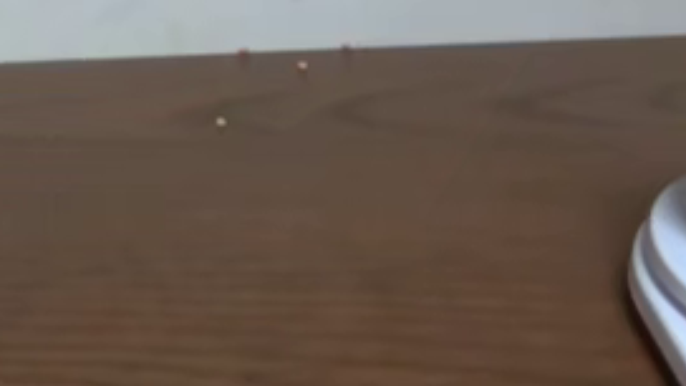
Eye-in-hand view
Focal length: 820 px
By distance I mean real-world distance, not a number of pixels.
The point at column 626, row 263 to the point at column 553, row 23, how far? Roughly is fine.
About 273 mm
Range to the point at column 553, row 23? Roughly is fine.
About 621 mm
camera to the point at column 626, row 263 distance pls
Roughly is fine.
About 399 mm
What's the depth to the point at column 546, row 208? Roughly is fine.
About 438 mm
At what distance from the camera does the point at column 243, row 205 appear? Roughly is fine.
About 434 mm
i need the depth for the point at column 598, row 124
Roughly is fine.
About 515 mm
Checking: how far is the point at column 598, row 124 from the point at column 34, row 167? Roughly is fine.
About 340 mm
